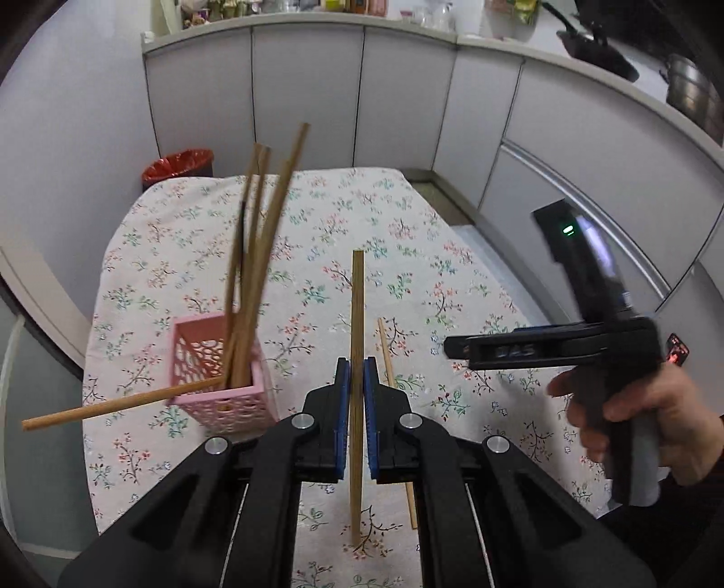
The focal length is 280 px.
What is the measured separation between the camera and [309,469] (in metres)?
0.063

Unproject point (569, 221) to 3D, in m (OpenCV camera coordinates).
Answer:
(0.132, -0.048, 0.131)

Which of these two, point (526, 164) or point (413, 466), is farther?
point (526, 164)

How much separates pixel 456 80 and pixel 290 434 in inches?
50.98

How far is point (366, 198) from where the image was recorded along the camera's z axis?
51.6cm

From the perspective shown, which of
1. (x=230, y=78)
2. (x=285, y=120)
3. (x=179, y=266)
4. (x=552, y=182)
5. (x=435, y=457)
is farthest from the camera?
(x=285, y=120)

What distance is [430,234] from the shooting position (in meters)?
0.460

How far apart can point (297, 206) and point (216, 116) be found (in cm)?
69.9

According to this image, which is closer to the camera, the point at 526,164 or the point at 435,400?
the point at 435,400

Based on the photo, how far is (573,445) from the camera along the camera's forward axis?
0.728 feet

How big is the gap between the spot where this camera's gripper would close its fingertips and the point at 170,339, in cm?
15.7

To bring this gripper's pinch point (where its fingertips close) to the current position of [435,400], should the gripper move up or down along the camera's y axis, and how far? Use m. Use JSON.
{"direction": "down", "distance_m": 0.073}

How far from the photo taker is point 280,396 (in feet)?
0.869

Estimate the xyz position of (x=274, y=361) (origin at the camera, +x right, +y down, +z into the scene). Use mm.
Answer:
(-89, 68, 291)

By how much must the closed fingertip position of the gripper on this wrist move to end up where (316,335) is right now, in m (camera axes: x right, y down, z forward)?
(-0.046, 0.008, 0.187)

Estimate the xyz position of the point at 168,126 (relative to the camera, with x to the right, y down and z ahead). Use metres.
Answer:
(-0.698, -0.640, 0.707)

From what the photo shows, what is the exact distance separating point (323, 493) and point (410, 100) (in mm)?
1254

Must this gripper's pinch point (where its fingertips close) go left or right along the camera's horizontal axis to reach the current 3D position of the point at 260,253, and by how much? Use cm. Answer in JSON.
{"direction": "left", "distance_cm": 5.9}

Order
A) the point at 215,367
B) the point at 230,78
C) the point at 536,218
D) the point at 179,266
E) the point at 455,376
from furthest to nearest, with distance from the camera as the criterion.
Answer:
the point at 230,78 > the point at 179,266 > the point at 455,376 > the point at 215,367 > the point at 536,218

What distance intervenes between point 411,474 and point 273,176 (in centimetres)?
60.6

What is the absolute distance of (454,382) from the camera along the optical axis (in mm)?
286

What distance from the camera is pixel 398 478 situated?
0.214 ft

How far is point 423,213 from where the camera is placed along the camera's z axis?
0.499m

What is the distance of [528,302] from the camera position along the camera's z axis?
0.818 metres

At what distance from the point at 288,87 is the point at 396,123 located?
18.71 inches

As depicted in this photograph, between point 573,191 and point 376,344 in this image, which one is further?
point 573,191

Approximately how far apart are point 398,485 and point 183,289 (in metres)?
0.359
